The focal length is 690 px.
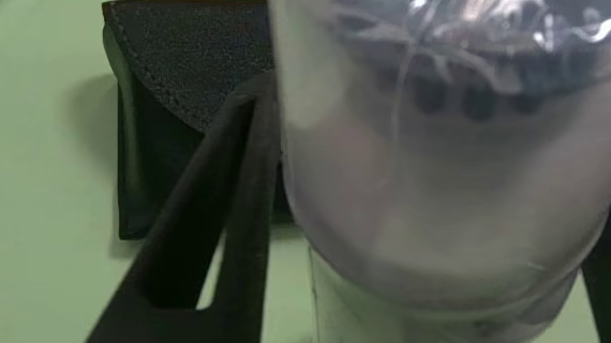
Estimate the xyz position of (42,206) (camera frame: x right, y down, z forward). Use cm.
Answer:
(-8.0, 1.0, 21.8)

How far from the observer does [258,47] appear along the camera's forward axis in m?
0.199

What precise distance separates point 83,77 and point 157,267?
0.169 m

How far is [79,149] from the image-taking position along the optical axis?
229 millimetres

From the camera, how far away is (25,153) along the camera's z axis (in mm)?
228

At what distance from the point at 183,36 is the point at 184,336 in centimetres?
13.2

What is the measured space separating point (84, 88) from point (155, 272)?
0.164m

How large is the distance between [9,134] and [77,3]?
0.203 feet

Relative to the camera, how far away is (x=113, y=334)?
85 mm

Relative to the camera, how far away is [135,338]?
0.277 feet

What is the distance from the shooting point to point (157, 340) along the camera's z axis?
0.276 feet

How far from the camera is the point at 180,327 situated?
0.086 m

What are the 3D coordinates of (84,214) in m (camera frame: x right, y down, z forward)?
(-0.066, 0.013, 0.215)

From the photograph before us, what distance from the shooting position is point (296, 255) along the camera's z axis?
0.674 ft

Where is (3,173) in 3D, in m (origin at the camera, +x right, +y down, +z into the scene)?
(-0.094, 0.000, 0.224)

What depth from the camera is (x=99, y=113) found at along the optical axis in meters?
0.236
